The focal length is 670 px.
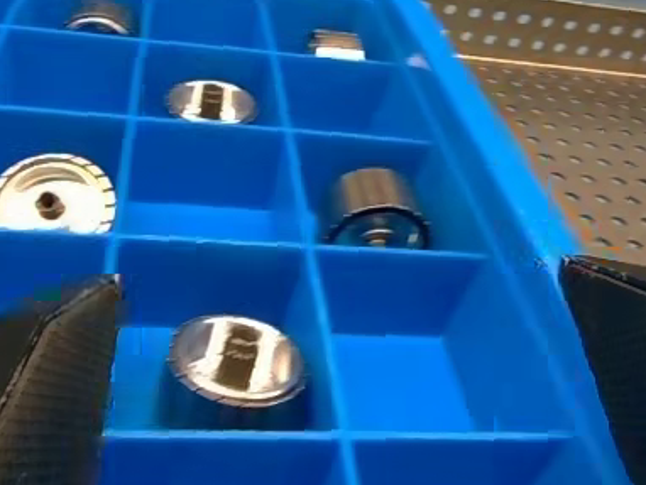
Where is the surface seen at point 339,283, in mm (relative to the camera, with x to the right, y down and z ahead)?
(4, 11, 189)

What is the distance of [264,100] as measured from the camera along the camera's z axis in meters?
0.253

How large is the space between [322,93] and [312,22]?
0.053m

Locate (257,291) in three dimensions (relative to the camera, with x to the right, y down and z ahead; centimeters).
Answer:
(-1.8, 1.4, 18.7)

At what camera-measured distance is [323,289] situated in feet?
0.625

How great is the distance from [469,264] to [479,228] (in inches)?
0.45

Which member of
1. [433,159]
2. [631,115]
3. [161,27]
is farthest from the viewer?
[631,115]

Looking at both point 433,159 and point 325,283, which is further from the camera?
point 433,159

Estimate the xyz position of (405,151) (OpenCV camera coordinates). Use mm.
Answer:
(28, -32, 229)

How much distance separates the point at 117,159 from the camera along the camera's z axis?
211 millimetres

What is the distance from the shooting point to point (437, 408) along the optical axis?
0.634ft

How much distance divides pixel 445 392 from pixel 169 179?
111mm

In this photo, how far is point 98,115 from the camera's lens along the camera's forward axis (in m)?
0.204

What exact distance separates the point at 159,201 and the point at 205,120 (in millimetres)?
35

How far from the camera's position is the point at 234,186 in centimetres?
22.8

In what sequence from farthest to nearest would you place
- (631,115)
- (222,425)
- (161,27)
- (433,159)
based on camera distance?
(631,115) → (161,27) → (433,159) → (222,425)

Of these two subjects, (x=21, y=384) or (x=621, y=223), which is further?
(x=621, y=223)

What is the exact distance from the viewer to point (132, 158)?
0.214 m

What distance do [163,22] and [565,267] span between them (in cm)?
23.8

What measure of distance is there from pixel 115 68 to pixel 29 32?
0.034 meters

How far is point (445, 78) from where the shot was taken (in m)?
0.230

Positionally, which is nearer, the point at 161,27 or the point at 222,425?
the point at 222,425

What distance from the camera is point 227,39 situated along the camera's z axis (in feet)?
0.986
